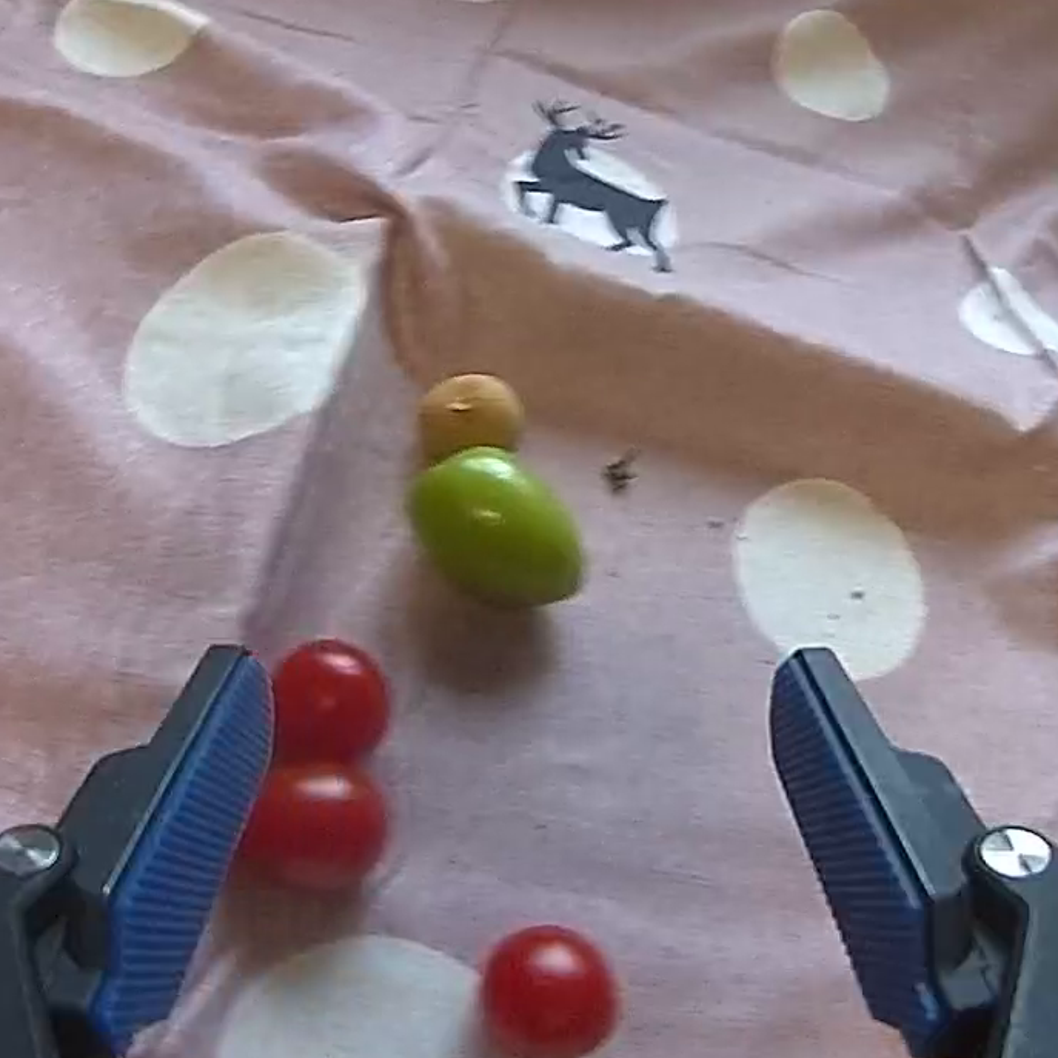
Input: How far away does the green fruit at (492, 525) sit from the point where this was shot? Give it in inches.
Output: About 8.6 inches.
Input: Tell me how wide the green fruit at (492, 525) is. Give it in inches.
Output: About 1.3 inches.
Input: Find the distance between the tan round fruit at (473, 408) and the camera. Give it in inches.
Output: About 9.8 inches.
